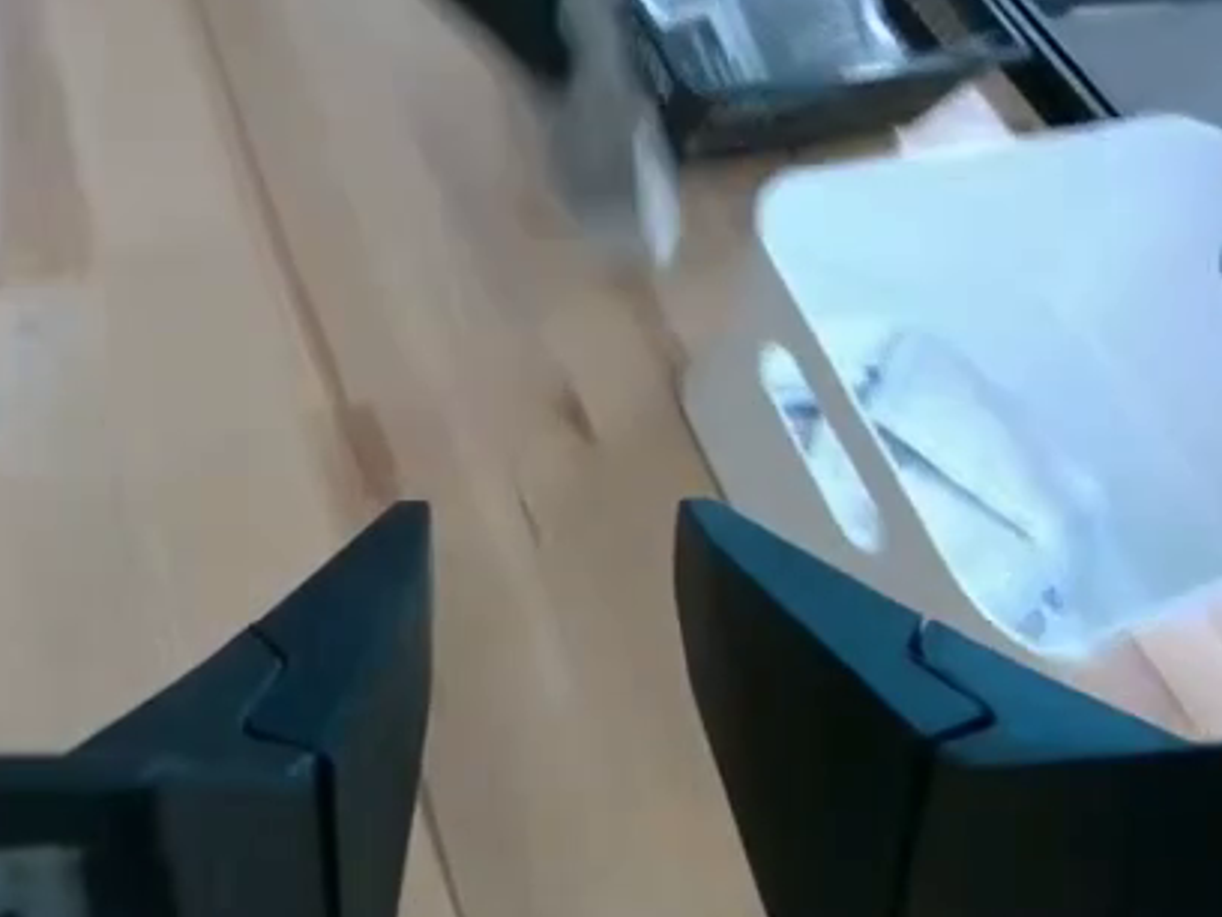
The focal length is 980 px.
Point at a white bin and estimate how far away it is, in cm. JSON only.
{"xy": [1151, 448], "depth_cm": 34.1}
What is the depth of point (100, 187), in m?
0.319
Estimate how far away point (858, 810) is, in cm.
6.7
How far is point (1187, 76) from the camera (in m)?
2.062
